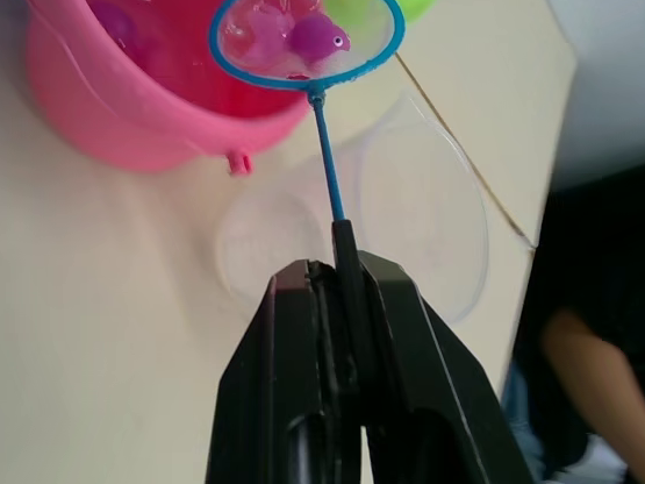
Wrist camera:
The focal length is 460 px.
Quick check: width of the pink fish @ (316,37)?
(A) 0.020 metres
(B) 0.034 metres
(A) 0.020 metres
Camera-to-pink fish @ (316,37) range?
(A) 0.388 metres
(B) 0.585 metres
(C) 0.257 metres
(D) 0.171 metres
(D) 0.171 metres
